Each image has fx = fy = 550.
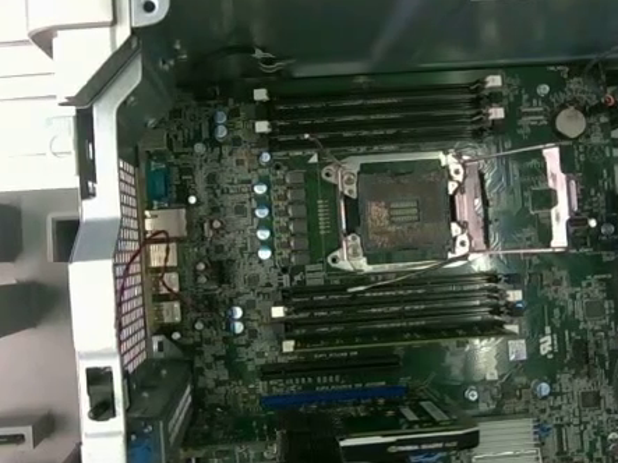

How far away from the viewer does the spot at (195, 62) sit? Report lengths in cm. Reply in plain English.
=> Roughly 30.2 cm from the viewpoint.
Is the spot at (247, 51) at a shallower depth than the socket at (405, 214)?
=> Yes.
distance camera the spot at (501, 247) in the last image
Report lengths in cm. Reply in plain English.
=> The depth is 36.9 cm.
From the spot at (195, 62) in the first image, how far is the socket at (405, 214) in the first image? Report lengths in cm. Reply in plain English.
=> My estimate is 16.1 cm.
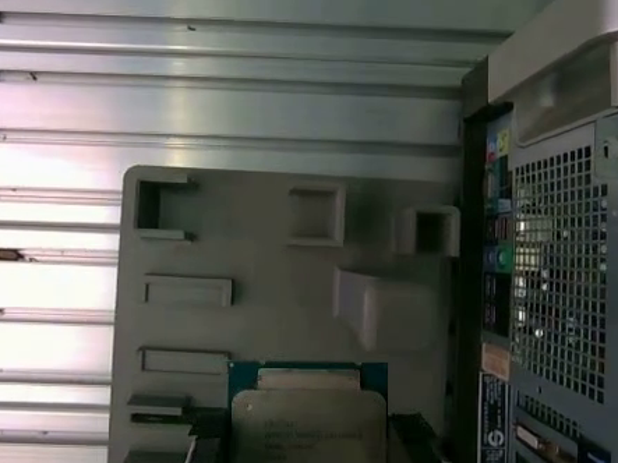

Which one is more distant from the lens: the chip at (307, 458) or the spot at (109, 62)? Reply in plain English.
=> It's the spot at (109, 62).
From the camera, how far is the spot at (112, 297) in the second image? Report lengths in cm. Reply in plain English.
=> The spot at (112, 297) in the second image sits about 35.6 cm away.
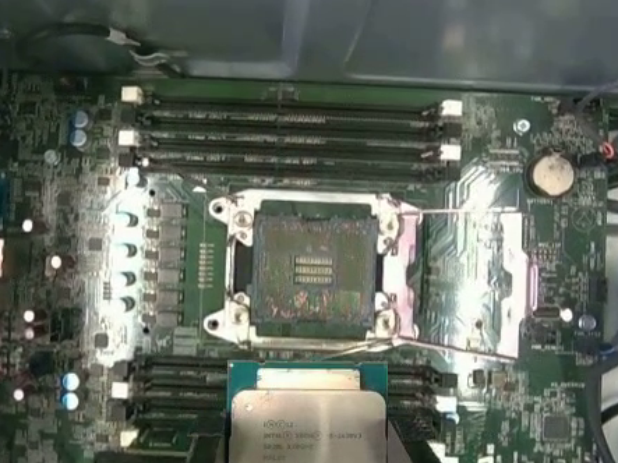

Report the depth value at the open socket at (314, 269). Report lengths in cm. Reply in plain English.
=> Depth: 26.6 cm.
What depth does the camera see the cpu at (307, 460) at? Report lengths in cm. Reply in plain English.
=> 14.7 cm or so.
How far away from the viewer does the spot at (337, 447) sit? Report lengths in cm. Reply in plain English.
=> I'd say 14.7 cm.
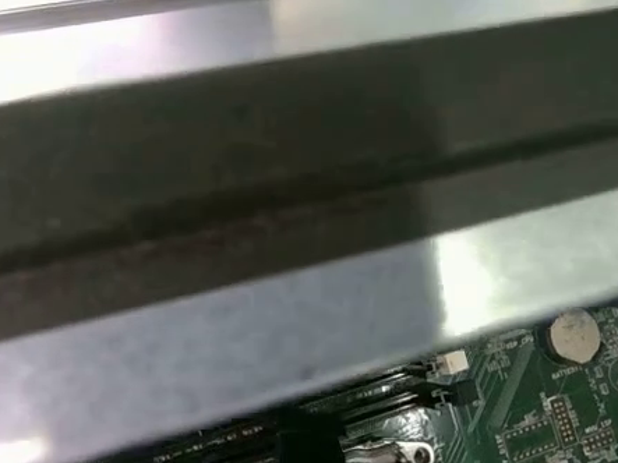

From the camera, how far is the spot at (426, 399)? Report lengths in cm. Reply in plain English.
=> It's about 18.5 cm away.
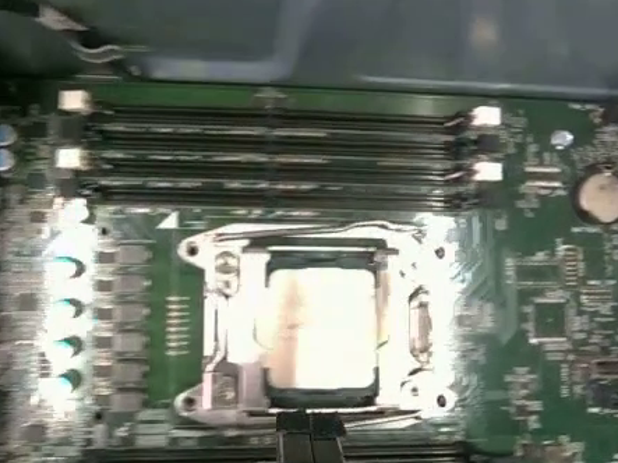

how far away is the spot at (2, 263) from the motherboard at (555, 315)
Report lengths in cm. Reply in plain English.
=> Approximately 21.3 cm.
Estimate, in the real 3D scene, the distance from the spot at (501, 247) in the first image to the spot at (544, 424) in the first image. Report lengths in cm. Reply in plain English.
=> About 11.9 cm, straight-line.
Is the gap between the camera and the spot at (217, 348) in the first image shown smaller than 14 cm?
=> No.
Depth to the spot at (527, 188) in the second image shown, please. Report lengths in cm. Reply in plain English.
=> Somewhere near 30.6 cm.
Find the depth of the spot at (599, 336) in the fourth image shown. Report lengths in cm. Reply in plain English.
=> 20.3 cm from the camera.
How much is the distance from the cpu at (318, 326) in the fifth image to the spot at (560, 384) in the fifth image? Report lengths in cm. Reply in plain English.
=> Around 10.1 cm.
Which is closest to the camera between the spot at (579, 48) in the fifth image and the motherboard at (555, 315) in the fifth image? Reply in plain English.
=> I'd say the spot at (579, 48) in the fifth image.
